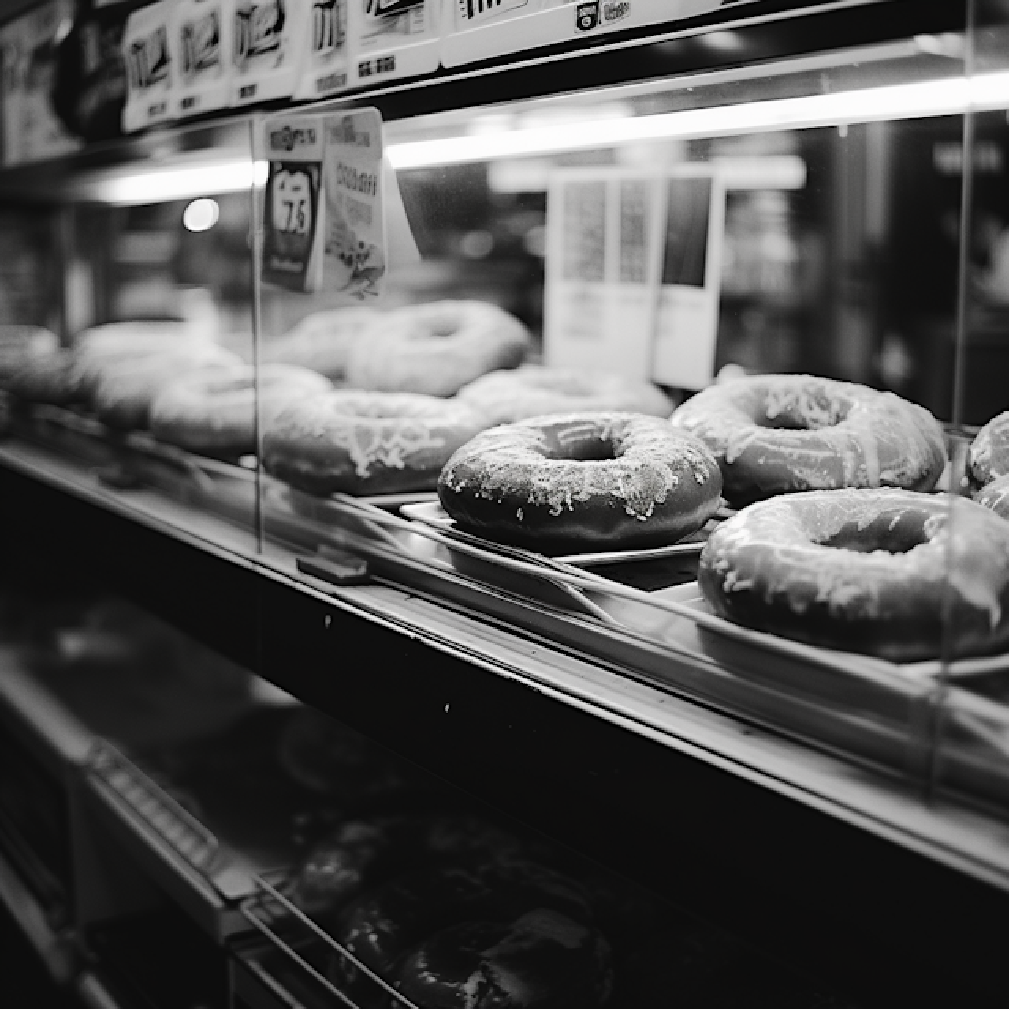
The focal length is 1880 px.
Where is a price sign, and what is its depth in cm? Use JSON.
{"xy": [294, 202], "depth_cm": 74.7}
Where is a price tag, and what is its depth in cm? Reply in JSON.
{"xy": [355, 204], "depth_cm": 72.2}
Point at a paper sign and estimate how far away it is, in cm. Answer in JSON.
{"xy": [636, 271], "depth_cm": 89.7}
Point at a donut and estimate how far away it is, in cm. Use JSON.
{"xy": [580, 483], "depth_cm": 64.8}
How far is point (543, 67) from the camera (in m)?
0.635
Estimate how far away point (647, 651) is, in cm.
58.9
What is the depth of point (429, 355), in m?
0.885
